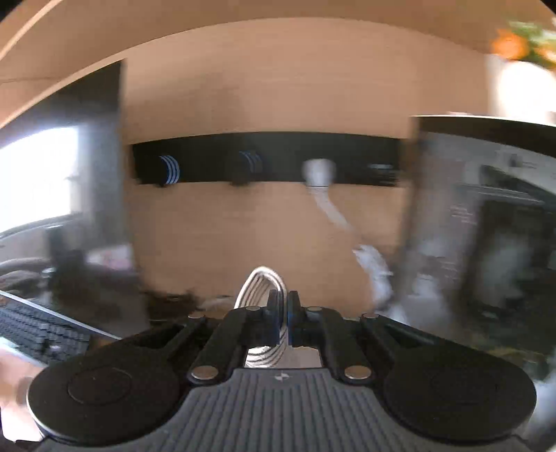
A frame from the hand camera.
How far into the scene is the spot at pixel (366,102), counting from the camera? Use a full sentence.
The distance between the lens and the spot at pixel (366,102) is 359 mm.
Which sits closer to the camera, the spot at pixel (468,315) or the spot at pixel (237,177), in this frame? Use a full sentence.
Of the spot at pixel (468,315) and the spot at pixel (237,177), nearest the camera position is the spot at pixel (468,315).
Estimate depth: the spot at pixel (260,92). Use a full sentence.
The range from the camera to the spot at pixel (260,92) is 367 mm.
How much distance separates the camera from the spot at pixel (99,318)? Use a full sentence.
In camera coordinates, the spot at pixel (99,318) has a depth of 345 mm.
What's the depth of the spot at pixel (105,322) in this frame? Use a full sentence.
Looking through the camera, the spot at pixel (105,322) is about 345 mm away.
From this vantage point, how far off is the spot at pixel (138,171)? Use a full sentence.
The distance from the camera to the spot at pixel (138,171) is 422 mm.
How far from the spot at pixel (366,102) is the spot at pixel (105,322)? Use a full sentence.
The Euclidean distance from the spot at pixel (105,322) to the spot at pixel (366,102) measures 565 mm.
